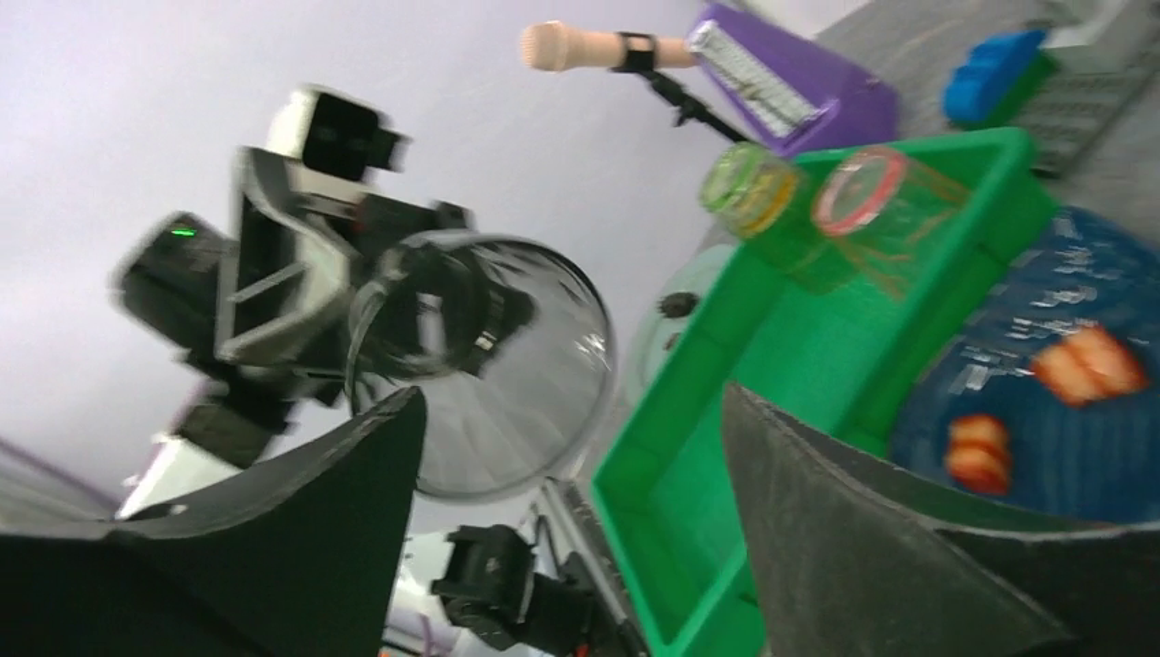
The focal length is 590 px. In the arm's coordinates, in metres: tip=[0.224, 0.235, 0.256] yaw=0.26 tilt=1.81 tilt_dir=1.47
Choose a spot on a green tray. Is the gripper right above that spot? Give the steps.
Green tray: at (832, 352)
Where the gripper would land: below the image
Gap right in the image: about 0.000 m
Gap up in the image: about 0.274 m
Image right, in the arm's axes = (cos(yaw), sin(yaw)) = (cos(0.26), sin(0.26)) = (0.966, 0.257)
Image up, in the arm's axes = (-sin(yaw), cos(yaw)) = (-0.257, 0.966)
Move = gap right * image right + gap up * image up = 0.000 * (0.966, 0.257) + 0.274 * (-0.257, 0.966) = (-0.070, 0.265) m
Target = tip + move = (0.224, 0.235) + (-0.070, 0.265) = (0.154, 0.500) m
Length of the move = sqrt((-0.070)^2 + 0.265^2) = 0.274 m
Lined up (within 0.02 m)? 0.274 >= 0.02, so no
